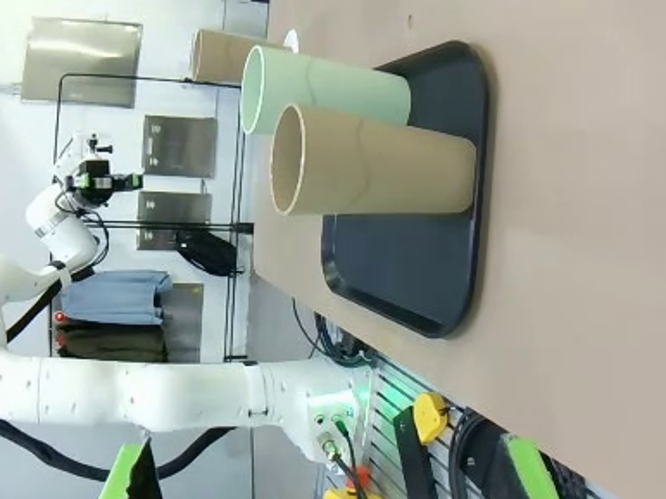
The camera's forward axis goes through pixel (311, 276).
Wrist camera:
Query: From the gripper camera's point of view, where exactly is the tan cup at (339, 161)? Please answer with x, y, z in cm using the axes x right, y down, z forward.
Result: 1.7, -8.3, 44.0
